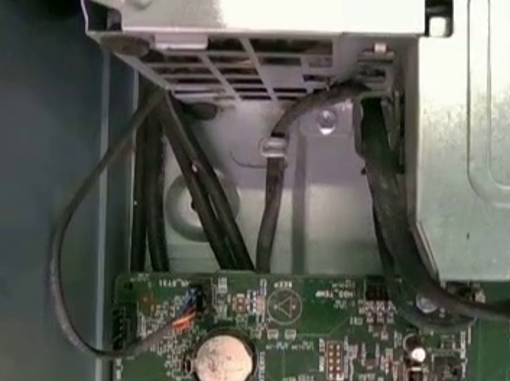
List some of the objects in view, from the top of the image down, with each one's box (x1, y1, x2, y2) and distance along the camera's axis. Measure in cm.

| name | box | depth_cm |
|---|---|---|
| black cable | [129, 79, 150, 273] | 21.2 |
| black cable | [256, 82, 367, 273] | 17.4 |
| black cable | [160, 97, 254, 271] | 21.2 |
| black cable | [142, 105, 170, 273] | 21.7 |
| silver screw | [316, 108, 338, 136] | 21.5 |
| black cable | [373, 214, 474, 333] | 19.9 |

